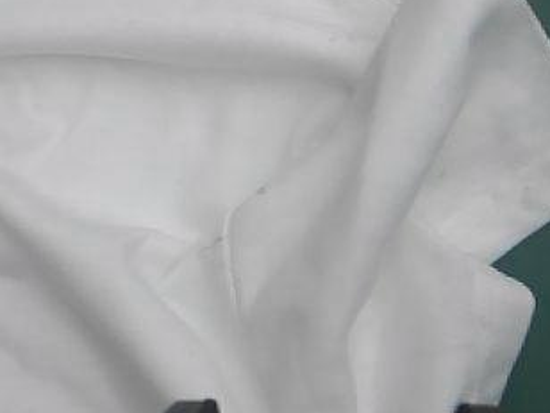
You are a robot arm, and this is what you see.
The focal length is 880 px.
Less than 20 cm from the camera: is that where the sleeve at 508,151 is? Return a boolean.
false

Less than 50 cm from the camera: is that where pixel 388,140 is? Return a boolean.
true

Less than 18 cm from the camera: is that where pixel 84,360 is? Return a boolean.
false

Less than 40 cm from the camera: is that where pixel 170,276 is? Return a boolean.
true

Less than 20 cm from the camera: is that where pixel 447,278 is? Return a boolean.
false

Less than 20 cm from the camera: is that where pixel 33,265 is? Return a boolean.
false

